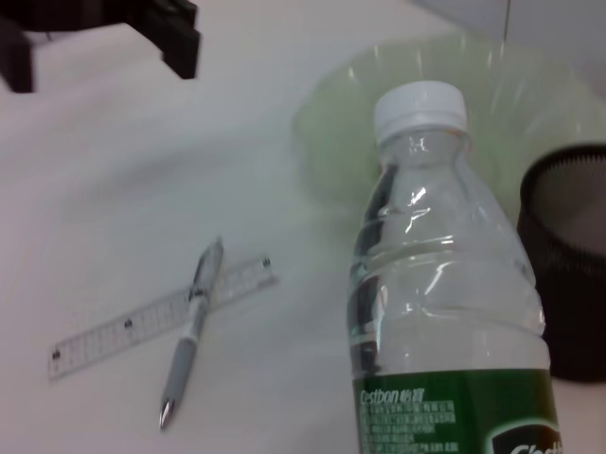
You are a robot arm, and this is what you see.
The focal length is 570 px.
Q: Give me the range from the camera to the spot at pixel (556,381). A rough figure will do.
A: 32 cm
